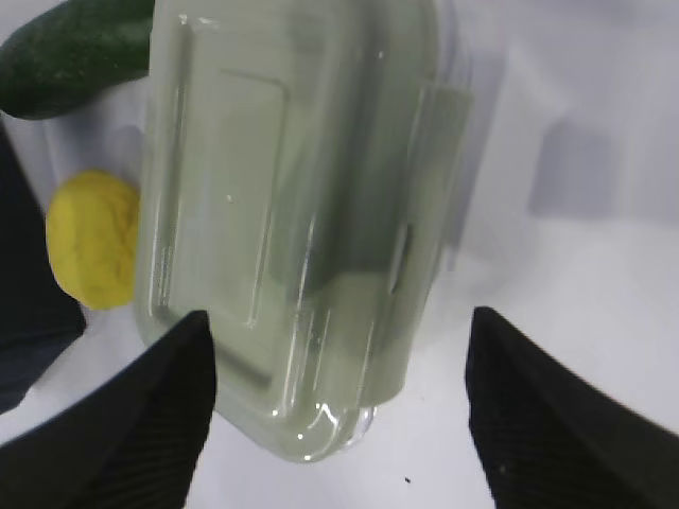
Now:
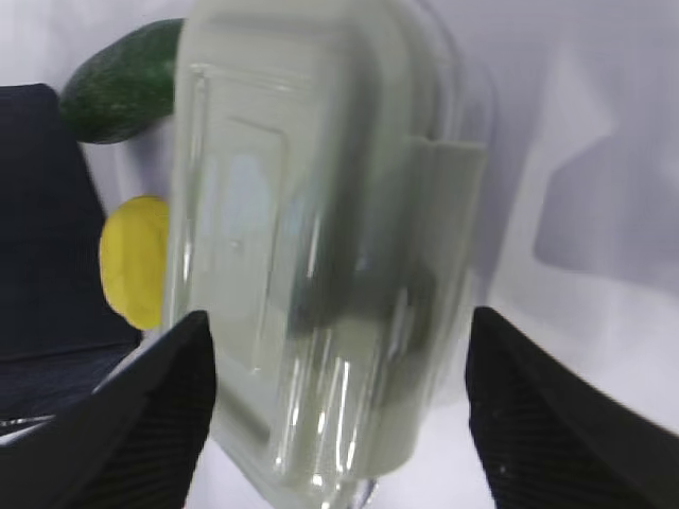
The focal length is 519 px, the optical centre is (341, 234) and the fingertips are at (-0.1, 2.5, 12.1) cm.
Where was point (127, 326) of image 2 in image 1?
[78, 308]
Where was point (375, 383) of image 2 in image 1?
[374, 332]
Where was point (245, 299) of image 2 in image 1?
[242, 255]
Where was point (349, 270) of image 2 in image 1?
[351, 226]
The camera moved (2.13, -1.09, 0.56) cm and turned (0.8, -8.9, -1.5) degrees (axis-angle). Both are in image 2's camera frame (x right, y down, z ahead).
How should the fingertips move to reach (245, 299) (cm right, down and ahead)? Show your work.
Same point in image 1: (242, 255)
Lens distortion: small
With the camera's turn undone = (242, 255) rotated by (-0.8, 8.9, 1.5) degrees = (323, 260)
Disparity in x = 323 - 245 = 78 px
Pixels from centre = 323 - 341 = -18 px
Depth = (focal length · move right - pixels from centre · move ahead) / disparity = (519 · 2.13 - (-18) · 0.56) / 78 = (1105.47 - (-10.08)) / 78 = 1115.55 / 78 = 14.3 cm
Right of the camera = (x - centre x) · depth / focal length = (245 - 341) · 14.3 / 519 = -2.6 cm
Down from the camera = (y - centre y) · depth / focal length = (299 - 234) · 14.3 / 519 = 1.8 cm
Offset = (right, down, depth) - fingertips = (-2.6, 1.8, 14.3) - (-0.1, 2.5, 12.1) = (-2.5, -0.7, 2.2) cm
Would closing now pinch that exact spot? no
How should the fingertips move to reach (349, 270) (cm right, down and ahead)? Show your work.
Same point in image 1: (351, 226)
Lens distortion: small
With the camera's turn undone = (351, 226) rotated by (-0.8, 8.9, 1.5) degrees = (433, 235)
Disparity in x = 433 - 349 = 84 px
Pixels from centre = 433 - 341 = 92 px
Depth = (focal length · move right - pixels from centre · move ahead) / disparity = (519 · 2.13 - 92 · 0.56) / 84 = (1105.47 - 51.52) / 84 = 1053.95 / 84 = 12.5 cm
Right of the camera = (x - centre x) · depth / focal length = (349 - 341) · 12.5 / 519 = 0.2 cm
Down from the camera = (y - centre y) · depth / focal length = (270 - 234) · 12.5 / 519 = 0.9 cm
Offset = (right, down, depth) - fingertips = (0.2, 0.9, 12.5) - (-0.1, 2.5, 12.1) = (0.3, -1.6, 0.4) cm
Would closing now pinch that exact spot? maybe
